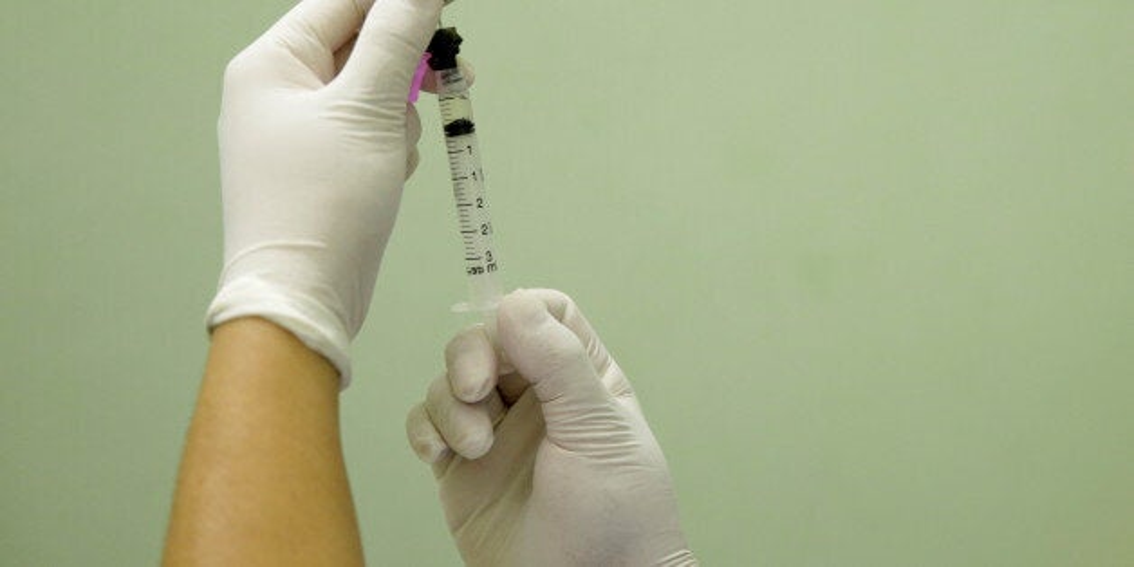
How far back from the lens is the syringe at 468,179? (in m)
Around 0.450 m.
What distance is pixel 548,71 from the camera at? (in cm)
Maybe 59.2 cm.
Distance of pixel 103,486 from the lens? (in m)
It's about 0.587 m away.
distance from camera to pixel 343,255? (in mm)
Looks like 411 mm.
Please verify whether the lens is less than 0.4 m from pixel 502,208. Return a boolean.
false
